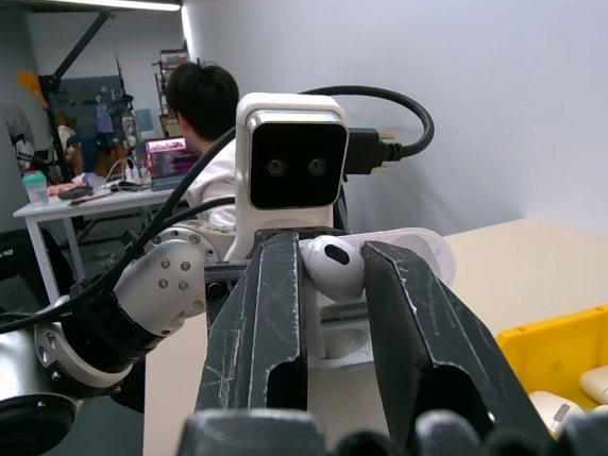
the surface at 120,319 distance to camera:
24.8 centimeters
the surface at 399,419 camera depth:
6.8 centimeters
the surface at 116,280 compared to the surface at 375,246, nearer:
The surface at 375,246
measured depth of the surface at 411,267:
7.7 centimeters
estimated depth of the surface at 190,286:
24.8 centimeters
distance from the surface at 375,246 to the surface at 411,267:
1.5 centimeters
